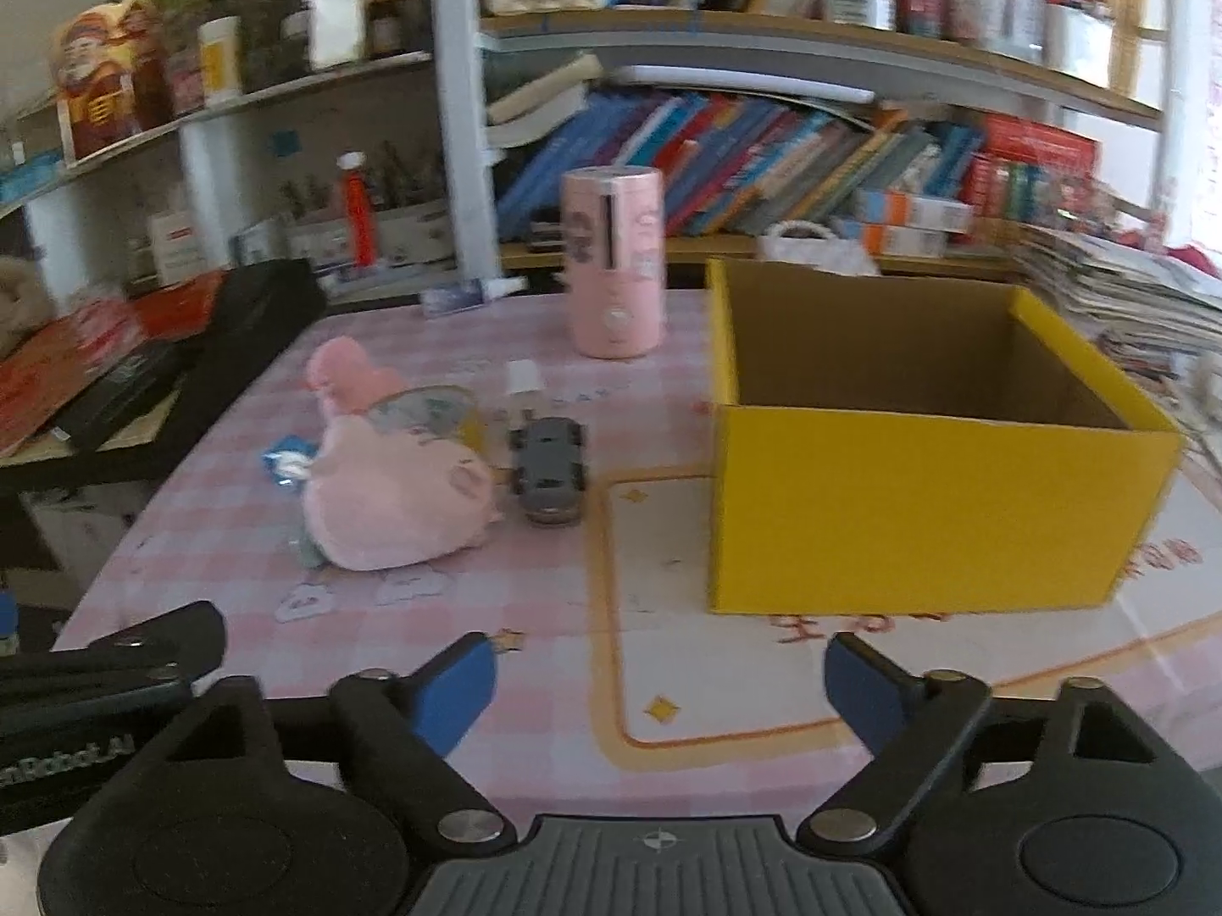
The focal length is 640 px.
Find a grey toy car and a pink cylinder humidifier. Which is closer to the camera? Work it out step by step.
Grey toy car: at (548, 446), depth ≈ 35.5 cm
Pink cylinder humidifier: at (609, 206), depth ≈ 46.4 cm
Compare the depths: 35.5 < 46.4
Closer: grey toy car
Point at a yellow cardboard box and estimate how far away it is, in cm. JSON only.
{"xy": [924, 446], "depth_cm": 24.2}
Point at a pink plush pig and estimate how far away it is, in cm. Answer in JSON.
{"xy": [383, 500], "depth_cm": 30.0}
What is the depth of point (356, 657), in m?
0.285
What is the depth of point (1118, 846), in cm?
4.3
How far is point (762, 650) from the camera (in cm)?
29.2
